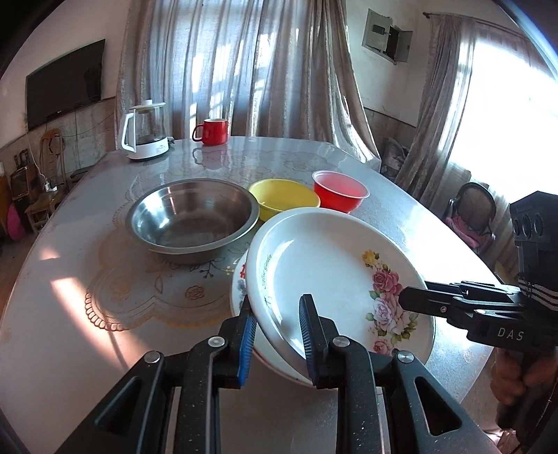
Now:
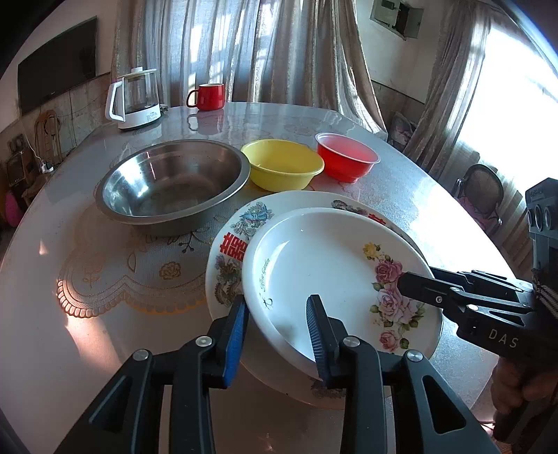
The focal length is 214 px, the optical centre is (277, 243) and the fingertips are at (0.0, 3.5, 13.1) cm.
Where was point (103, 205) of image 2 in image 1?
[133, 233]
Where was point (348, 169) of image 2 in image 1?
[341, 205]
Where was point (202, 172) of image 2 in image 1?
[217, 209]
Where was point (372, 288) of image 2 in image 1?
[369, 296]
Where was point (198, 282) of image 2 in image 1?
[220, 302]
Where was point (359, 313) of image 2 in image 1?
[355, 320]
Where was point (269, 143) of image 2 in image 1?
[272, 183]
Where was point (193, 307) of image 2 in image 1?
[216, 322]
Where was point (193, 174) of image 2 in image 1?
[209, 210]
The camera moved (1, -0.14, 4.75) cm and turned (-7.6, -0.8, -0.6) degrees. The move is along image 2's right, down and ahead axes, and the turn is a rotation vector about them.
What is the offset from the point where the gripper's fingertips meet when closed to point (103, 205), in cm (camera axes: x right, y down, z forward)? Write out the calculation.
In image 1: (133, 233)
Lens distortion: too large to triangulate
Depth by eye ~ 15.1 cm
Right of the camera ~ -16.5 cm
Down from the camera ~ -3.7 cm
From the fingertips = (right, down, depth) - fingertips = (-16.5, -3.7, 15.1) - (0.0, 3.5, 13.1) = (-16.5, -7.2, 2.0) cm
Would the fingertips close on that exact spot? no
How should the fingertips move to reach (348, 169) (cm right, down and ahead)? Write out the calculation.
In image 1: (341, 205)
Lens distortion: small
Without the rotation = (341, 205) rotated by (7.6, 0.8, 0.6) degrees = (347, 175)
Disparity in y = 175 - 169 = 6 px, too small to triangulate
Depth by eye ~ 30.0 cm
Right of the camera ~ 10.8 cm
Down from the camera ~ -11.3 cm
From the fingertips = (right, down, depth) - fingertips = (10.8, -11.3, 30.0) - (0.0, 3.5, 13.1) = (10.8, -14.8, 16.9) cm
Would the fingertips close on that exact spot? no
